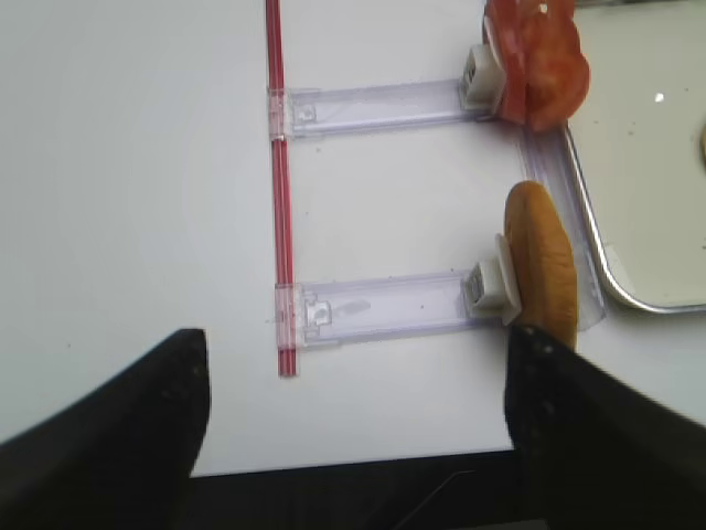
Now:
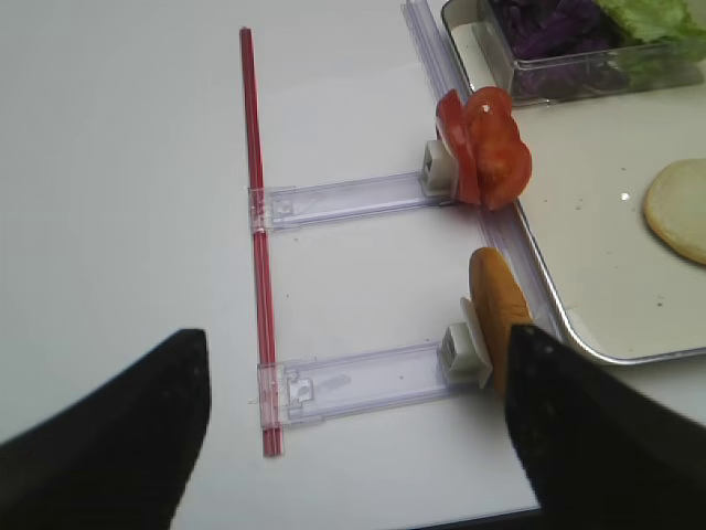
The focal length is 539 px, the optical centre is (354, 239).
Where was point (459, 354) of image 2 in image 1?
[487, 293]
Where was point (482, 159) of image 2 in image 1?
[532, 71]
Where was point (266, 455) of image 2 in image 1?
[281, 375]
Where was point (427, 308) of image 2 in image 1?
[454, 235]
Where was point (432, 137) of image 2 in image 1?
[478, 40]
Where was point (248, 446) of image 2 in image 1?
[264, 365]
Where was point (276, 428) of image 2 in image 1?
[292, 350]
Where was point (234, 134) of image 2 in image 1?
[252, 21]
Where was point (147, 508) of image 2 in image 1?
on the gripper
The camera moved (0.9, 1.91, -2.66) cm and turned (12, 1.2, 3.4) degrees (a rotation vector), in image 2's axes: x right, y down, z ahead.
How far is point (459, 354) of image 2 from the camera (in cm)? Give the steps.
Match in image 1: (487, 293)
Lens distortion: small
Corrected for the turn = (487, 293) rotated by (-12, -1.2, -3.4) degrees = (487, 402)
Shift in y = 402 - 354 = 48 px
Pixels from centre = 402 - 239 = 163 px
Depth = (focal length × move down - pixels from centre × move ahead) / shift = (539 × 1.91 - 163 × (-2.66)) / 48 = (1029.49 - (-433.58)) / 48 = 1463.07 / 48 = 30.5 cm
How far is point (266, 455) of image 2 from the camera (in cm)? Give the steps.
Match in image 1: (281, 375)
Lens distortion: small
Corrected for the turn = (281, 375) rotated by (-12, -1.2, -3.4) degrees = (275, 509)
Shift in y = 509 - 455 = 54 px
Pixels from centre = 509 - 239 = 270 px
Depth = (focal length × move down - pixels from centre × move ahead) / shift = (539 × 1.91 - 270 × (-2.66)) / 54 = (1029.49 - (-718.2)) / 54 = 1747.69 / 54 = 32.4 cm
